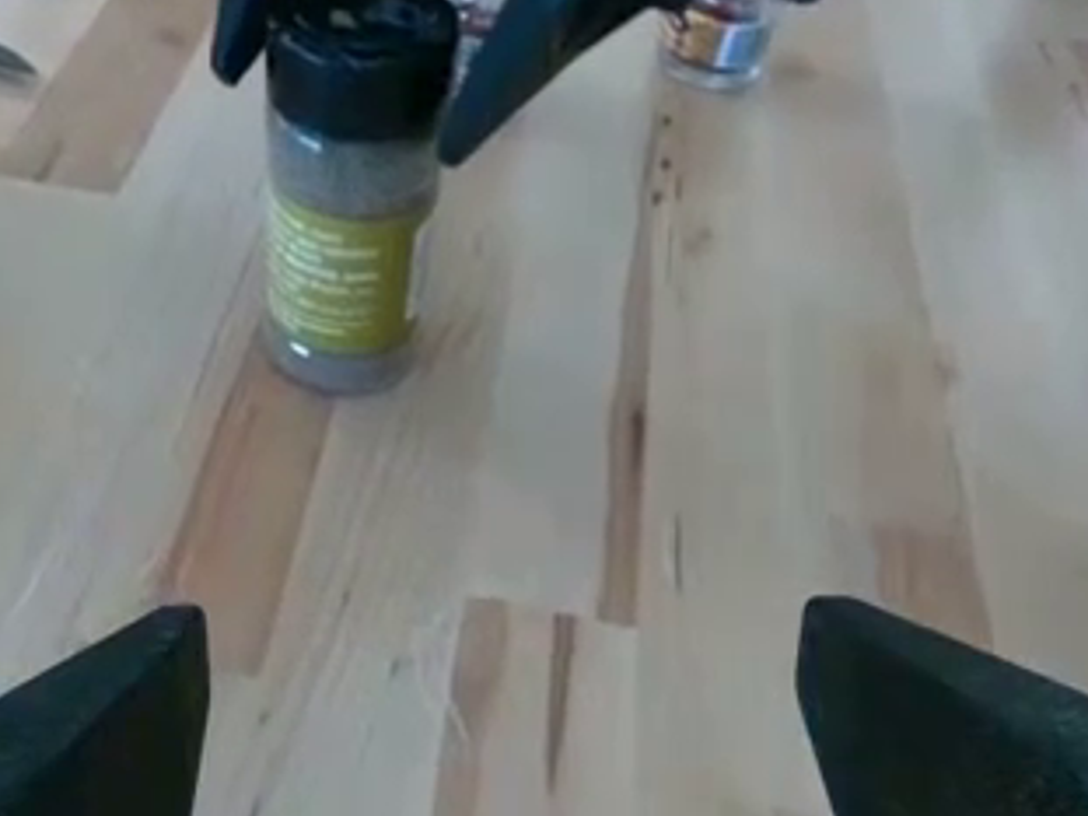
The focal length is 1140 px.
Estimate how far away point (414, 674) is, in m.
0.266
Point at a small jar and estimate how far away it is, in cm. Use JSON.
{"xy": [365, 22], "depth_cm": 25.2}
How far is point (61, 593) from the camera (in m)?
0.273
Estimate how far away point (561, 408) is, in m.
0.325
